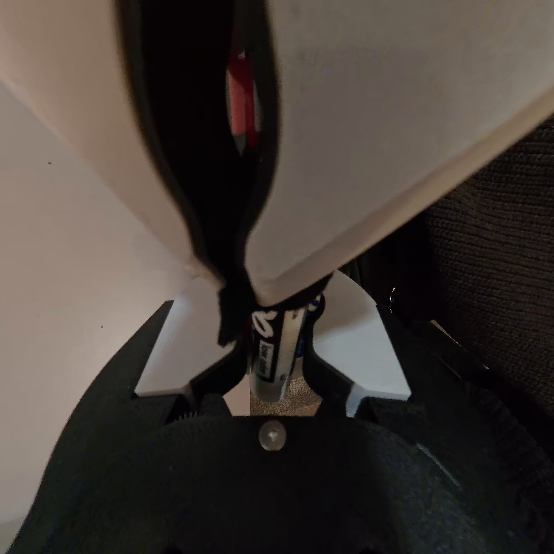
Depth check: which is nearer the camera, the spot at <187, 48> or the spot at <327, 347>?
The spot at <187, 48>

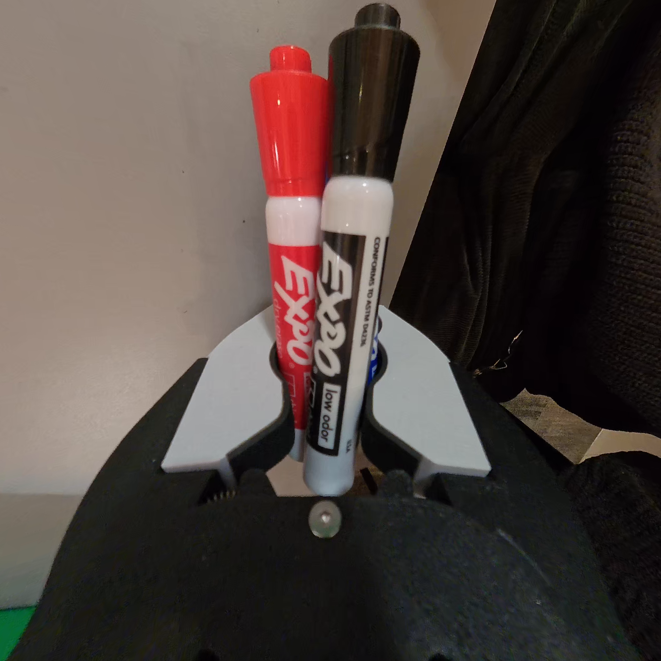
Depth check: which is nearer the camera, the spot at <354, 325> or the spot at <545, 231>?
The spot at <354, 325>

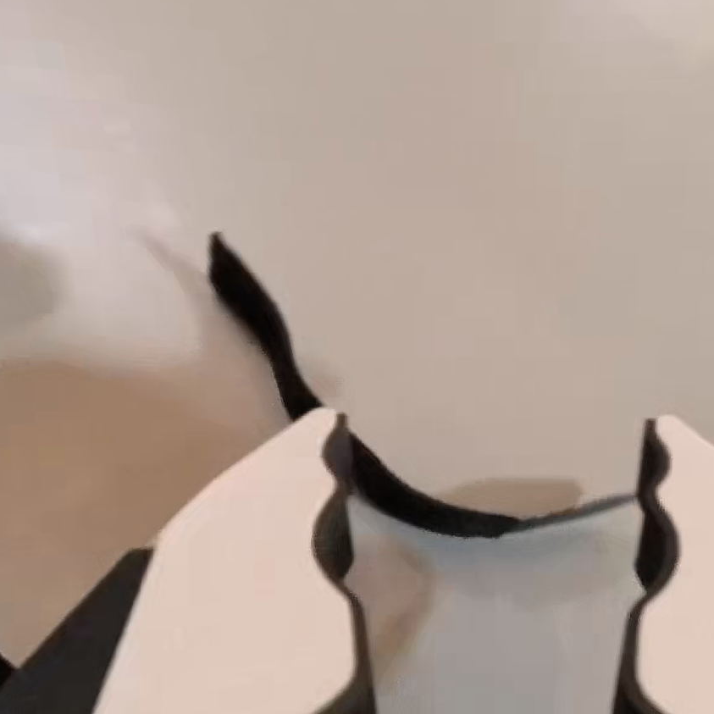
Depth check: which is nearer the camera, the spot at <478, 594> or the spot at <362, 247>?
The spot at <478, 594>

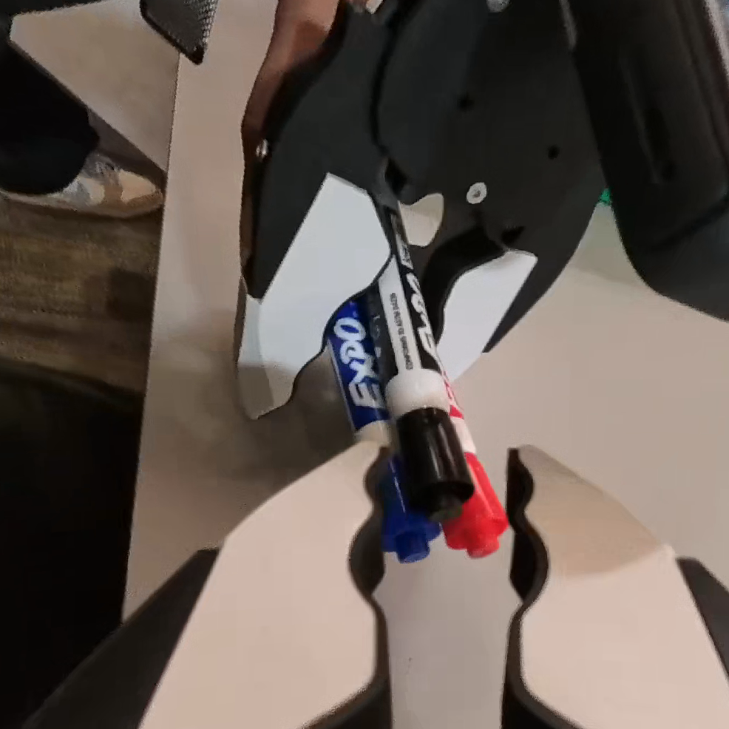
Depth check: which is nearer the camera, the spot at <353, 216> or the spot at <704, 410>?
The spot at <353, 216>

